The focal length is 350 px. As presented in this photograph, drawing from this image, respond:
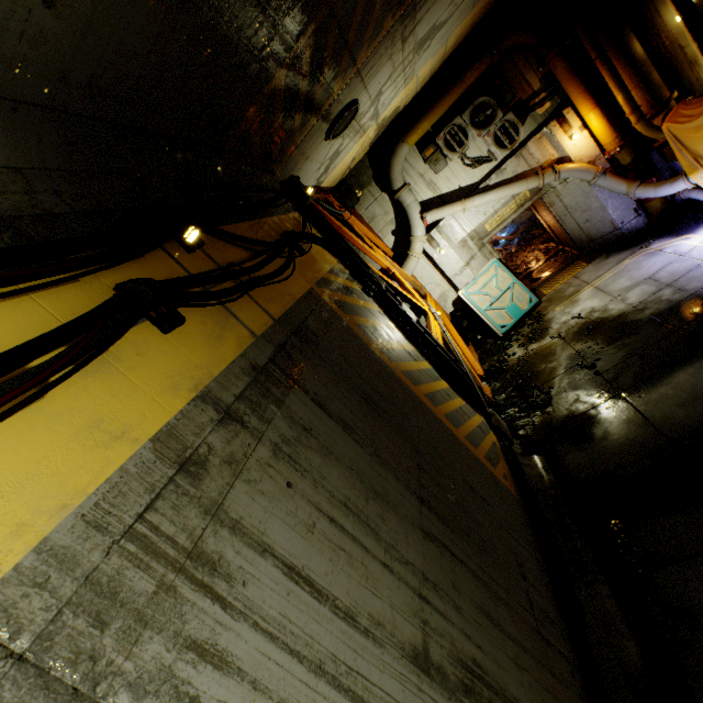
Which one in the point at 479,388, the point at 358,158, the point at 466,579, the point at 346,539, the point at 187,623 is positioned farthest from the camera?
the point at 358,158

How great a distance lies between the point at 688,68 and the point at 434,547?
12653 mm

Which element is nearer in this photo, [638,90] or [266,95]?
[266,95]

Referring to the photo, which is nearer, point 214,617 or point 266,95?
point 214,617

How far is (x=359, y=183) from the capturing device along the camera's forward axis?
11.3 metres

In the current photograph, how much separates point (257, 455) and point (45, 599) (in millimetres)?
1114

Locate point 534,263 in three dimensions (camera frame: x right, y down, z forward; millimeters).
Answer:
(7089, -3428, 13625)

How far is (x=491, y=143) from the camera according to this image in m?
9.80

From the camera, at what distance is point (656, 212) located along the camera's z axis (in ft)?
32.4

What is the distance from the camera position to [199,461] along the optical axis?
1849mm

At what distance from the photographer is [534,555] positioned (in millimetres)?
4461

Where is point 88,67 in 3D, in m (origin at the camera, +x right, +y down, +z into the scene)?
(-1.55, -1.67, 2.07)

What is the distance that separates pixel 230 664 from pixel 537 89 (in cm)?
1306

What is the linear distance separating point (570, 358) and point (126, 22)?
9.26 meters

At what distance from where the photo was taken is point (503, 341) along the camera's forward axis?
11.1m

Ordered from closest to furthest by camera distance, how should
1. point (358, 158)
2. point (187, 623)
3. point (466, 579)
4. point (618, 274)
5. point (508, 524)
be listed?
point (187, 623)
point (466, 579)
point (508, 524)
point (618, 274)
point (358, 158)

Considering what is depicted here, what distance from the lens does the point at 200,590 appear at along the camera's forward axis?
1.49 metres

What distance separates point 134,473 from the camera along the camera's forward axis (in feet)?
5.18

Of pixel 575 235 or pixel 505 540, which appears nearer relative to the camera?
pixel 505 540

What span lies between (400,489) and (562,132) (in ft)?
36.3

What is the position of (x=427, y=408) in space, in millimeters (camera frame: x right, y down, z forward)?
(1067, 791, 4914)

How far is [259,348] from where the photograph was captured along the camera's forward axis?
286 cm

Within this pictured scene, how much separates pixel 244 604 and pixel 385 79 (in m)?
8.11
